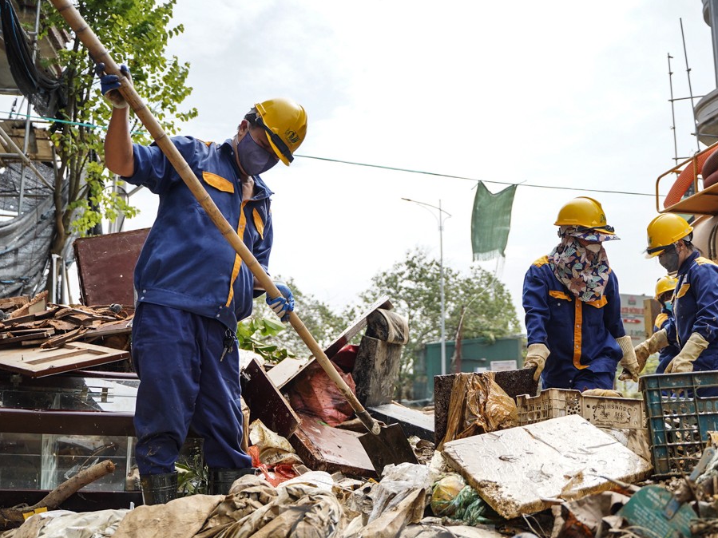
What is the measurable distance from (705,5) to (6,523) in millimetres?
18500

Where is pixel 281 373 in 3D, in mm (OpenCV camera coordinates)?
(-652, 888, 5980)

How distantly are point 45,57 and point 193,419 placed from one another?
493 inches

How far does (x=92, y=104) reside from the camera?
11927 millimetres

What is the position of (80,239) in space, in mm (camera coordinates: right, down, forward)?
(-2912, -316, 7440)

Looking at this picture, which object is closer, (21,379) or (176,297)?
(176,297)

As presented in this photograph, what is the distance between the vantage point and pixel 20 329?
538 centimetres

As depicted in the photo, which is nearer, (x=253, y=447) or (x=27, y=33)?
(x=253, y=447)

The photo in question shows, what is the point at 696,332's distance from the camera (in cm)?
489

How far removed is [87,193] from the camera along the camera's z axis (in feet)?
40.9

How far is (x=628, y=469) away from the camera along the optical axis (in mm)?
3001

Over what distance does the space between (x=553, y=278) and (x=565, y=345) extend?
18.6 inches

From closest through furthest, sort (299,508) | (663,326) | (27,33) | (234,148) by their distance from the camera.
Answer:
(299,508) < (234,148) < (663,326) < (27,33)

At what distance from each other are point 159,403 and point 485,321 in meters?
30.3

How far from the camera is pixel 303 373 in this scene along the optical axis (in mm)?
5839

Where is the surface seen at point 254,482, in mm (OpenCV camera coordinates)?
(-419, 859, 2859)

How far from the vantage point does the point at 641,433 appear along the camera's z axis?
3488 mm

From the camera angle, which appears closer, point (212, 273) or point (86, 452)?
point (212, 273)

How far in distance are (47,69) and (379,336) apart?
926 centimetres

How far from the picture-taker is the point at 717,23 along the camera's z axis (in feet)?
50.9

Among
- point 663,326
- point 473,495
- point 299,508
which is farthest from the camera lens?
point 663,326

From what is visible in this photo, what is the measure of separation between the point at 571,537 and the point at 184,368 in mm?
1774

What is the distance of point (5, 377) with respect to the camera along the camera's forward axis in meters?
4.58
